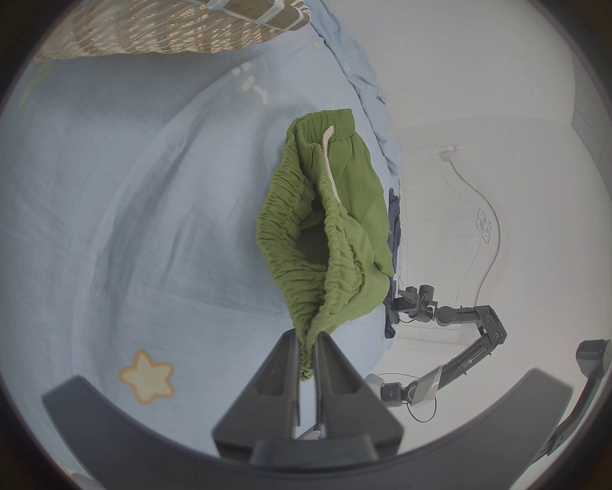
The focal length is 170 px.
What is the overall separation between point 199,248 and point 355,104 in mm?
590

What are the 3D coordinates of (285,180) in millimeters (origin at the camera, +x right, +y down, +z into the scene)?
(-15, -49, 119)

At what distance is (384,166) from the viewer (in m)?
0.68

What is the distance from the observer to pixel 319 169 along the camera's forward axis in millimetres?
117

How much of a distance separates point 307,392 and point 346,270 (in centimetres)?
20.4

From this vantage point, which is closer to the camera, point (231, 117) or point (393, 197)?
point (231, 117)

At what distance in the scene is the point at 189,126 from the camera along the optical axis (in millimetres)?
81

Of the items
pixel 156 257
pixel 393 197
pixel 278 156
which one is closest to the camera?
pixel 156 257

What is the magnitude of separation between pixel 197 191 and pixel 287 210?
63 millimetres

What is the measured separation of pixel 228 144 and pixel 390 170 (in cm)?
94.5

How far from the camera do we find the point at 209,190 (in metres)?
0.10

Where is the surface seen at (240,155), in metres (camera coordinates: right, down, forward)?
(-0.052, -0.072, 0.117)

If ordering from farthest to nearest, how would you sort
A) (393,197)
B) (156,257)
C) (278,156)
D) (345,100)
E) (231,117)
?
(393,197) > (345,100) > (278,156) > (231,117) > (156,257)

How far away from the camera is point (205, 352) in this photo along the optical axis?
0.09 meters

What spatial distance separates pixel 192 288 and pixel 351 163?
17.0cm

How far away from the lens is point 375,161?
1.690 ft

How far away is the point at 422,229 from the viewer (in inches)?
36.24

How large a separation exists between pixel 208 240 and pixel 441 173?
1.44 meters

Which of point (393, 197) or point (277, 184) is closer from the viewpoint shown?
point (277, 184)

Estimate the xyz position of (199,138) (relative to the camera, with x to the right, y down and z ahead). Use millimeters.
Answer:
(-73, -73, 88)

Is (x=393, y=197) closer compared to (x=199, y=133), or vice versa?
(x=199, y=133)

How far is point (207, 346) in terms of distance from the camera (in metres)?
0.09

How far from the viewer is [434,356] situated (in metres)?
0.63
